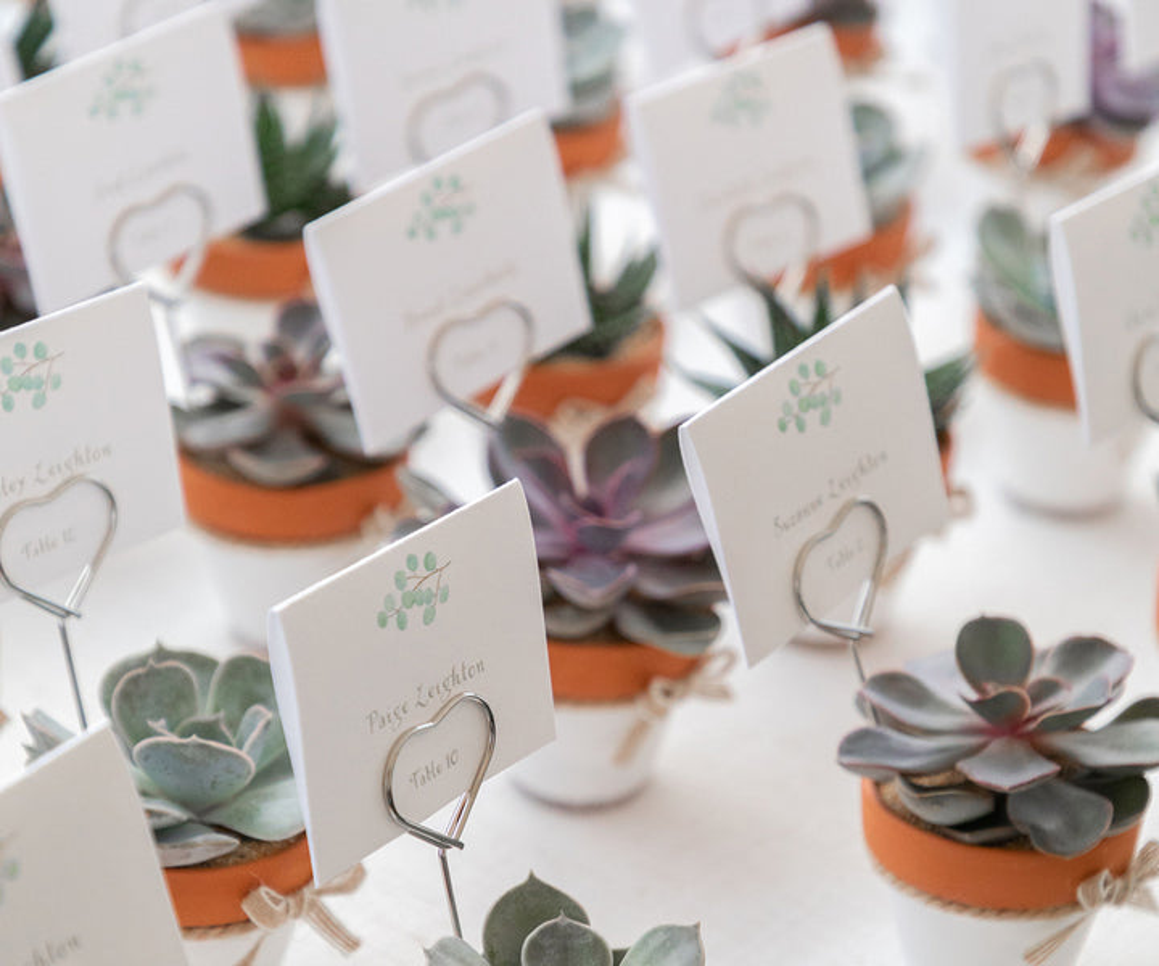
- How much distance lies between the silver wire stand at (464,802) and the orange clay pot at (984,863), point to point? [mm] A rough figure will do. Answer in JSON.
- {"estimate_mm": 119}
- What's the camera's distance to the orange clay pot at (984,863)? [mm] A rough figure will do. Answer in JSON.
- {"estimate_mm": 606}
- How much distance lies between the white place card at (411,673) and the terracotta pot at (598,723), point to point? [mm] A rough figure will do. Answer in JSON.
- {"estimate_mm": 112}
- For this image, determine the depth of the spot at pixel (1121,340). [mm] A rough figure will do. Answer in JSON.
- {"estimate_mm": 708}
- Between the white place card at (411,673) and the terracotta pot at (598,723), which is at greater depth? Answer in JSON.
- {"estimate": "terracotta pot"}
- Which object lies further away from the lens, the spot at pixel (694,723) or the silver wire stand at (464,802)? Answer in JSON.
- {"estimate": "spot at pixel (694,723)"}
